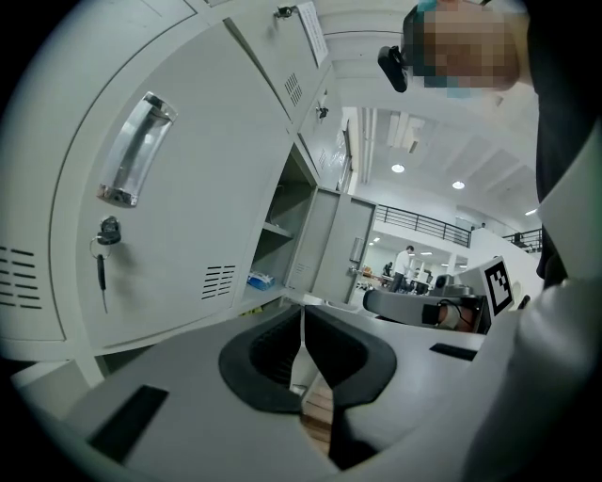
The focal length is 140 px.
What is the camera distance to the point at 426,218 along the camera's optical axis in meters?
4.87

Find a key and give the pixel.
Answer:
(101,257)

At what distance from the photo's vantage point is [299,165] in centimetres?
42.3

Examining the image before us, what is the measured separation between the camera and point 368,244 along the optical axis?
0.52 m

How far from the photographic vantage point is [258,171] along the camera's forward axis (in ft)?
0.81

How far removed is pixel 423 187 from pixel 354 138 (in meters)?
3.78

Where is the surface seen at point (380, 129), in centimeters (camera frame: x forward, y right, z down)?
(380.7, 268.6, -382.1)

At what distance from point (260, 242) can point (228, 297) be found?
42.4cm

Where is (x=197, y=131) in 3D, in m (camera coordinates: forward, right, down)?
(0.121, -0.126, -0.130)

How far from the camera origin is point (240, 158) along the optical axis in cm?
19.9

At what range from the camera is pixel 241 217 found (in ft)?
0.80

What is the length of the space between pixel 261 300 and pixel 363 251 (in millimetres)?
404

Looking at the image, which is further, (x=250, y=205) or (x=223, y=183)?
(x=250, y=205)

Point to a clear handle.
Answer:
[137,150]

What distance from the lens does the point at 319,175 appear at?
542mm

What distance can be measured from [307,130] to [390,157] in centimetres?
625.2

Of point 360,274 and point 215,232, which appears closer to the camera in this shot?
point 215,232

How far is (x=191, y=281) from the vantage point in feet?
0.57

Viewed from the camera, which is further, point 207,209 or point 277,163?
point 277,163
